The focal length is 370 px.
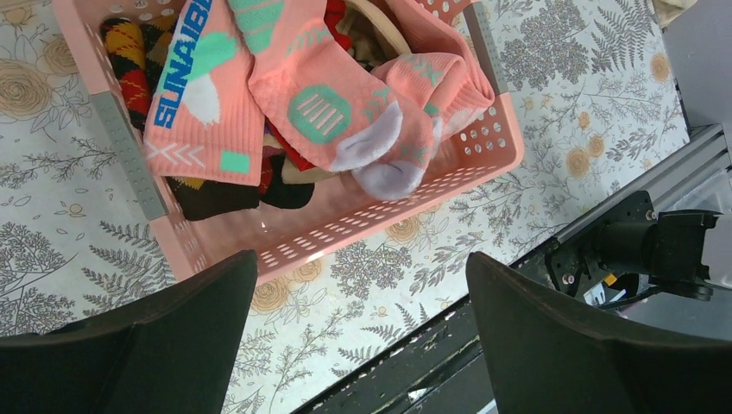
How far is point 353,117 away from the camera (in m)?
0.295

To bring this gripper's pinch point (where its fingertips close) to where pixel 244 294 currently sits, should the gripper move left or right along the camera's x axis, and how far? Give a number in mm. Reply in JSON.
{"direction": "left", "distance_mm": 43}

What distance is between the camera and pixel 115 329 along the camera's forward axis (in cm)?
7.1

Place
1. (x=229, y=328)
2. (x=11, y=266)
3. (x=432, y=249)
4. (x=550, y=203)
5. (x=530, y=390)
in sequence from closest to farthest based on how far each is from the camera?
1. (x=530, y=390)
2. (x=229, y=328)
3. (x=11, y=266)
4. (x=432, y=249)
5. (x=550, y=203)

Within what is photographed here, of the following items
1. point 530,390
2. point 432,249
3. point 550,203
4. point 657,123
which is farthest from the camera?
point 657,123

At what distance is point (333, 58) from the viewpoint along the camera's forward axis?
29.4 cm

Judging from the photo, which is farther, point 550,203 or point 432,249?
point 550,203

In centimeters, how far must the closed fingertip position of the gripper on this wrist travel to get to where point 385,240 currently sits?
22.7

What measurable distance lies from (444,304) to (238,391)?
0.721 feet

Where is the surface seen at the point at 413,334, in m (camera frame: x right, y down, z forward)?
(0.048, 0.130, 0.391)

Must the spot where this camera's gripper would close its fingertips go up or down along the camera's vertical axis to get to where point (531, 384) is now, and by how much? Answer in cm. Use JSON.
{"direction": "down", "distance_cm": 2.5}

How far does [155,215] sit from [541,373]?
223mm

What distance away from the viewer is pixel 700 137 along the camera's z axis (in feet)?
1.867

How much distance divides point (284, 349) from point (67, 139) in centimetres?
24.4

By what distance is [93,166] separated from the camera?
284 millimetres

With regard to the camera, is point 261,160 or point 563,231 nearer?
point 261,160

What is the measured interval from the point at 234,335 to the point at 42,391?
0.072 m

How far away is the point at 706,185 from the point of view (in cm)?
57.0

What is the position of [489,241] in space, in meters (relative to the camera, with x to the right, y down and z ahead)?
(0.138, 0.035, 0.422)

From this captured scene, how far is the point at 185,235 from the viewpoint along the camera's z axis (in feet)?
0.852

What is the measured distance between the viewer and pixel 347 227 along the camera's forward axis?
0.298 m

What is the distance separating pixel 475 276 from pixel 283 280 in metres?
0.235

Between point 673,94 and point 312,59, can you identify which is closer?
point 312,59

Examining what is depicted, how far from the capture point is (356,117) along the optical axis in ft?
0.968

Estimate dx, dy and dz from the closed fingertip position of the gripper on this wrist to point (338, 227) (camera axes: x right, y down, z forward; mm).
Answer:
(-22, -5, 159)

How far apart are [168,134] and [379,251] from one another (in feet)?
0.697

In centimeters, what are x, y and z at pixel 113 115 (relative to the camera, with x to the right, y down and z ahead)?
(-15.1, -5.7, 21.7)
